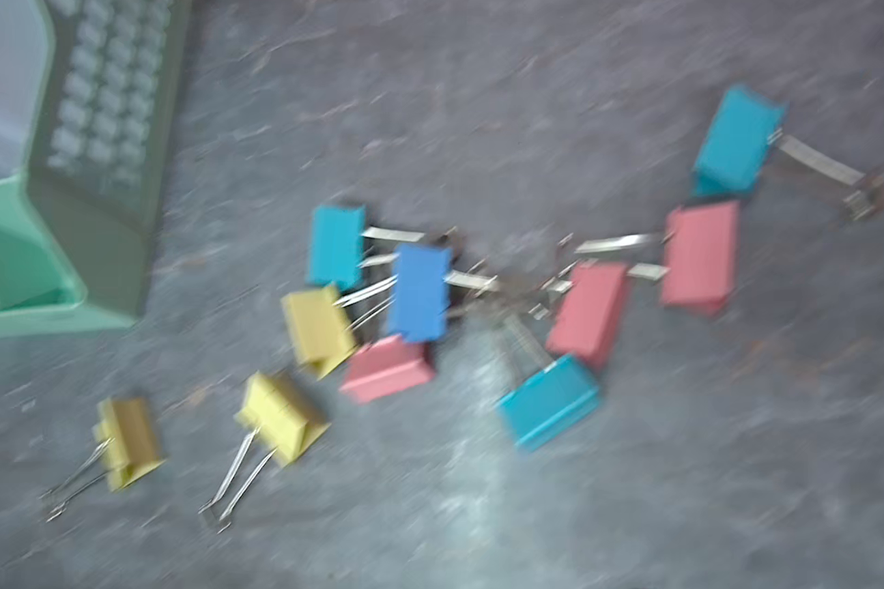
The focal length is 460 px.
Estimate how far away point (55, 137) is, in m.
0.307
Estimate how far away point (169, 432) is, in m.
0.330
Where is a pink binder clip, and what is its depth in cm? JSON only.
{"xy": [696, 281], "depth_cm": 25.0}
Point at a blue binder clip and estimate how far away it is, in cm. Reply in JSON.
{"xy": [418, 310], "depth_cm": 27.5}
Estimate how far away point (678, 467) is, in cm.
24.7
